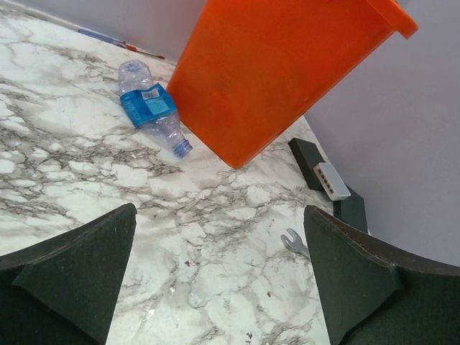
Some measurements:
1. If the bottle at 151,108 switched sides relative to the gripper, would it end up on the camera's right? Answer in JSON.
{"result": "yes"}
2. With the gripper at the image centre, which of its sides is less likely to bump the bottle at 151,108, left or right? Answer in JSON.
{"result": "right"}
